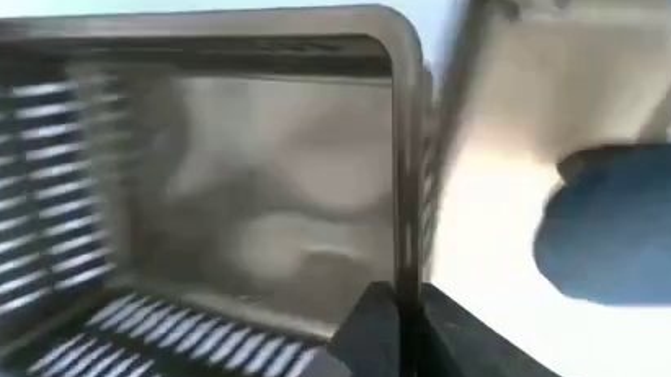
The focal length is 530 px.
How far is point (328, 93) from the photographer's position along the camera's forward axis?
0.548 feet

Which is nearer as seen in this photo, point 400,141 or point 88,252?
point 400,141

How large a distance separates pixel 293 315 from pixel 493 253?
0.104 m

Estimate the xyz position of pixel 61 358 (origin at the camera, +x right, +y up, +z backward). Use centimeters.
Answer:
(-8.6, -5.4, -16.7)

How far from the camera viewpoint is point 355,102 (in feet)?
0.543

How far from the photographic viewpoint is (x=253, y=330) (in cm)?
18.6

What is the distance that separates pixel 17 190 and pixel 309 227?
0.094m

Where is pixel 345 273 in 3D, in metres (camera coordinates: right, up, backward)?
(0.004, -0.030, -0.186)

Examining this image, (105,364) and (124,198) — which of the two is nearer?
(105,364)

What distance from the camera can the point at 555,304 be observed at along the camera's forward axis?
0.829ft

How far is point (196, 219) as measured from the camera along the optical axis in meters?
0.197

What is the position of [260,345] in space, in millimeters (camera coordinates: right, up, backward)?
(-25, -54, -179)

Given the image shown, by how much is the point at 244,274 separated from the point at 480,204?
10.9 centimetres

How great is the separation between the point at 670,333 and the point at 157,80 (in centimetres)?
27.1

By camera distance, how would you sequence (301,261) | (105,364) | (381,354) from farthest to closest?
(301,261), (105,364), (381,354)

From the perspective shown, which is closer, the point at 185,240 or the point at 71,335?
the point at 71,335

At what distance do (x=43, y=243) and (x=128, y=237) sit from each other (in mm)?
31

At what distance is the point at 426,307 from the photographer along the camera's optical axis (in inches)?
3.47

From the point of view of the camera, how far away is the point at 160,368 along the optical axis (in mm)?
167

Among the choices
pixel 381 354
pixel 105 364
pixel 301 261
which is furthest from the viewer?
pixel 301 261

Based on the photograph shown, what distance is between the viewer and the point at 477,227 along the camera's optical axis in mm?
238

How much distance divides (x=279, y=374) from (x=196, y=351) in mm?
30

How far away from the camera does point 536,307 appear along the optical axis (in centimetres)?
25.3
